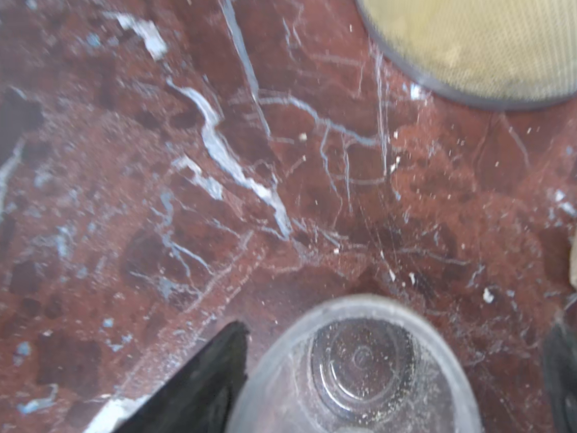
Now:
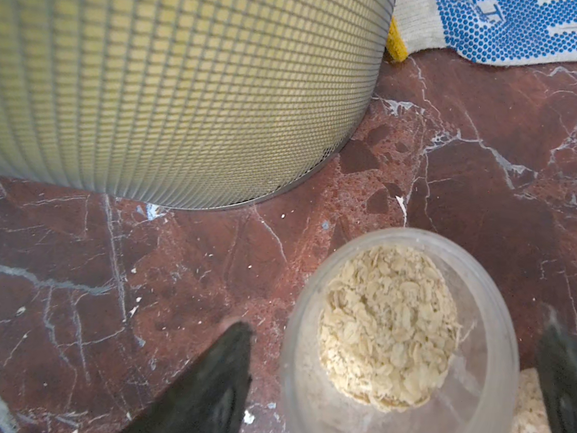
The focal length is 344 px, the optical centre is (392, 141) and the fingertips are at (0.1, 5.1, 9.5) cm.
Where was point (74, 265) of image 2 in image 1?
[347, 115]
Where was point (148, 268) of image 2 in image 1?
[408, 136]
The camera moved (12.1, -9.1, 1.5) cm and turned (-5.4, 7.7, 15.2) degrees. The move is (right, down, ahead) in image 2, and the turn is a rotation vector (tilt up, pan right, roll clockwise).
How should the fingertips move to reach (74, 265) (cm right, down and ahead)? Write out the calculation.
In image 1: (347, 115)
Lens distortion: small
With the camera's turn undone = (347, 115) rotated by (5.4, -7.7, -15.2) degrees = (289, 101)
Parallax in x = 289 - 74 = 215 px
Pixels from centre = 289 - 392 = -103 px
Depth = (focal length * move right - pixels from centre * move ahead) / parallax = (344 * 12.1 - (-103) * 1.5) / 215 = (4162.4 - (-154.5)) / 215 = 4316.9 / 215 = 20.1 cm
Right of the camera ~ -18.7 cm
Down from the camera ~ 6.7 cm
From the fingertips = (right, down, depth) - fingertips = (-18.7, 6.7, 20.1) - (0.1, 5.1, 9.5) = (-18.8, 1.6, 10.6) cm
Between the fingers? no
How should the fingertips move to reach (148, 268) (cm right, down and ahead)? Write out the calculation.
In image 1: (408, 136)
Lens distortion: small
With the camera's turn undone = (408, 136) rotated by (5.4, -7.7, -15.2) degrees = (356, 106)
Parallax in x = 356 - 148 = 208 px
Pixels from centre = 356 - 392 = -36 px
Depth = (focal length * move right - pixels from centre * move ahead) / parallax = (344 * 12.1 - (-36) * 1.5) / 208 = (4162.4 - (-54)) / 208 = 4216.4 / 208 = 20.3 cm
Right of the camera ~ -14.4 cm
Down from the camera ~ 6.9 cm
From the fingertips = (right, down, depth) - fingertips = (-14.4, 6.9, 20.3) - (0.1, 5.1, 9.5) = (-14.5, 1.8, 10.8) cm
Between the fingers? no
